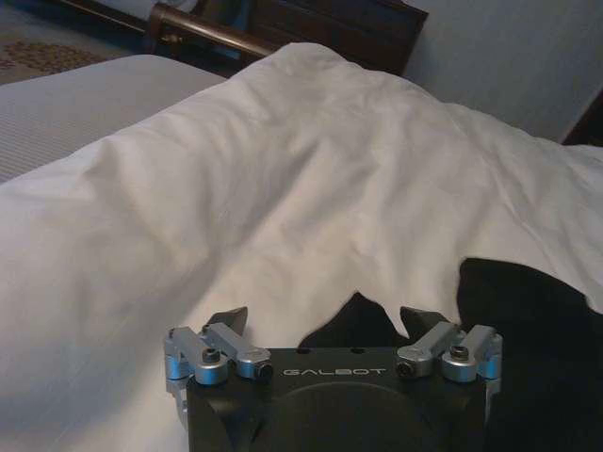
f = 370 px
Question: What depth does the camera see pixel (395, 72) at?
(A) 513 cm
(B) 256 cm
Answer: (B)

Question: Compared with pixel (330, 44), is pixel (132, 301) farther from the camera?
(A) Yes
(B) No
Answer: (B)

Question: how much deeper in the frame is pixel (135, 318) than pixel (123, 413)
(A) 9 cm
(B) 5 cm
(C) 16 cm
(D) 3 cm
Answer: (D)

